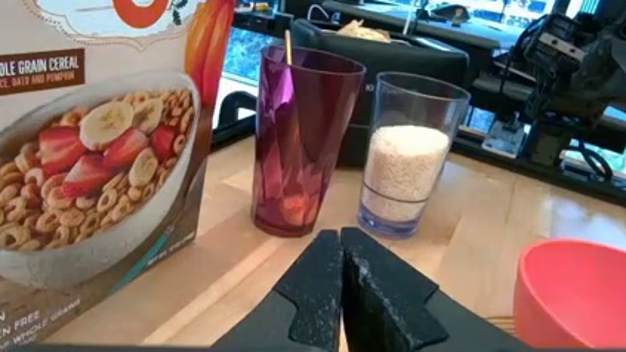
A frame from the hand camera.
<question>What's the camera's distance to the spot at (43, 126)?
Options: 21.9cm | 13.2cm</question>
<answer>21.9cm</answer>
<question>Could you tell me how far apart the spot at (512, 96) and the spot at (384, 250) really are?
Options: 137.6cm | 96.7cm</question>
<answer>96.7cm</answer>
<question>Which is the closer of the two, the spot at (209, 247) or the spot at (160, 28)?
Options: the spot at (160, 28) | the spot at (209, 247)</question>
<answer>the spot at (160, 28)</answer>
<question>camera to the spot at (419, 49) distance pls
Options: 58.6cm | 38.3cm</question>
<answer>58.6cm</answer>
